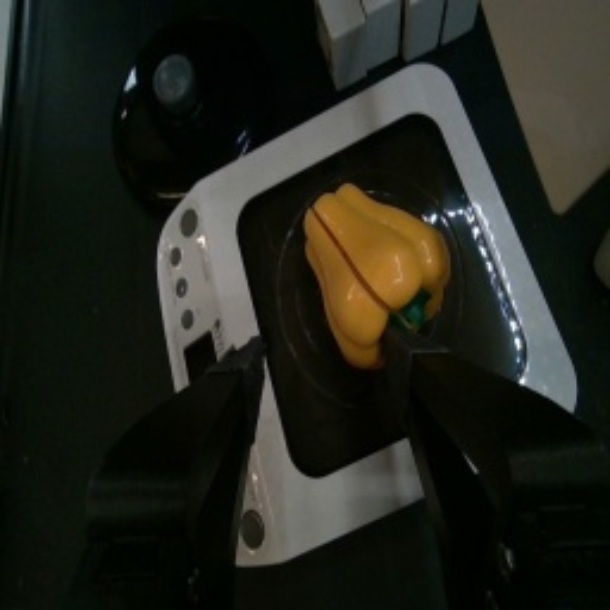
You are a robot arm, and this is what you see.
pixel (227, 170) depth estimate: 21.6 cm
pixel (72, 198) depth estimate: 27.8 cm
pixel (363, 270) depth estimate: 15.4 cm
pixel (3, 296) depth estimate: 27.2 cm
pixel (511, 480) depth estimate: 7.0 cm
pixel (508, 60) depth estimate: 23.2 cm
